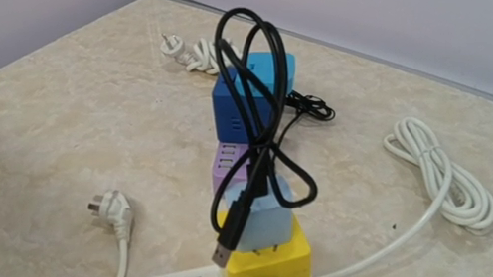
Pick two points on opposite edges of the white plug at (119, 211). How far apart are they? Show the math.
Actual span ~ 3.0 cm
Endpoints: (107, 224), (129, 202)
Apparent span = sqrt((129 - 107)**2 + (224 - 202)**2) = 31 px
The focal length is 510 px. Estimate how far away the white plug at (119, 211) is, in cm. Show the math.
Distance from the camera = focal length * actual span / apparent span = 510 * 3.0 / 31 = 49.4 cm
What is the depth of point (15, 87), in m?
0.731
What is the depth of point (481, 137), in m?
0.540
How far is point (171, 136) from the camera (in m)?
0.600
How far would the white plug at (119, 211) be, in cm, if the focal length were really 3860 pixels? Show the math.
Distance from the camera = focal length * actual span / apparent span = 3860 * 3.0 / 31 = 373.5 cm
